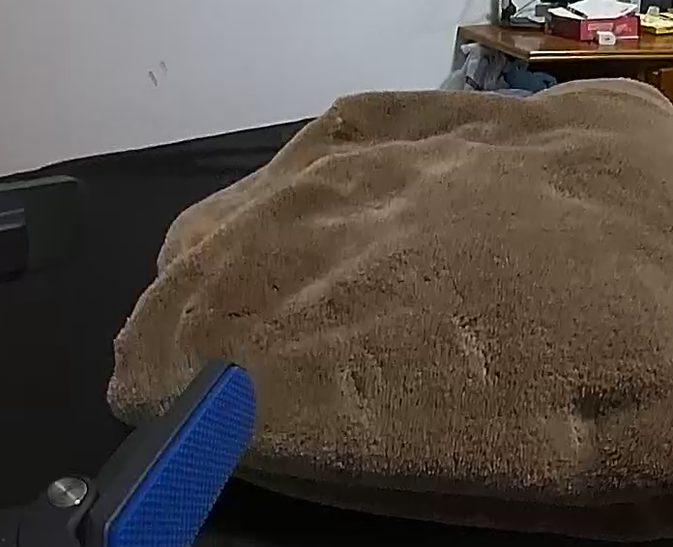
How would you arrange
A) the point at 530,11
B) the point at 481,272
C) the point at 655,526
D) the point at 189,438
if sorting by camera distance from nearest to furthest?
the point at 189,438, the point at 655,526, the point at 481,272, the point at 530,11

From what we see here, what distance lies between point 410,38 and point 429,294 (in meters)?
1.628

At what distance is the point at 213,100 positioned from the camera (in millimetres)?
1726

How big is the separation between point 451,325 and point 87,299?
24.9 centimetres

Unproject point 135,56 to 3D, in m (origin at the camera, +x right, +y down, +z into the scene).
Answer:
(-0.626, -0.605, 1.629)

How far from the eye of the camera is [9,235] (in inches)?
4.62

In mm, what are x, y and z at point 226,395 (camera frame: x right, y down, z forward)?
(-21, 23, 109)

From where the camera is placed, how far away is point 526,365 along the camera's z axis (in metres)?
0.189

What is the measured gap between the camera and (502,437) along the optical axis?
18.1cm

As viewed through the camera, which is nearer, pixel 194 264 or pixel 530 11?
pixel 194 264

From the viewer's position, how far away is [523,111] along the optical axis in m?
0.332

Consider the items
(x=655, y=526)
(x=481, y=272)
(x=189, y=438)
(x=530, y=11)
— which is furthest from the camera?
(x=530, y=11)

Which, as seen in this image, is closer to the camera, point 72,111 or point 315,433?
point 315,433

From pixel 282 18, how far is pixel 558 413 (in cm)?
165.8

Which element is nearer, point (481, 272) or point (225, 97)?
point (481, 272)

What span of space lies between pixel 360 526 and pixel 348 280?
0.099m

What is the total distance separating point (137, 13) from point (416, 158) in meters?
1.556

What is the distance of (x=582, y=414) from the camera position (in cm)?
17.6

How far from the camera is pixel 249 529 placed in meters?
0.228

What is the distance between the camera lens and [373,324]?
0.723ft

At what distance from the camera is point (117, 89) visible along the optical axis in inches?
65.72

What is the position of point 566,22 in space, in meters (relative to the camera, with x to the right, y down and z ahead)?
(0.598, -0.673, 1.410)

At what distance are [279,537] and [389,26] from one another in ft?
5.458
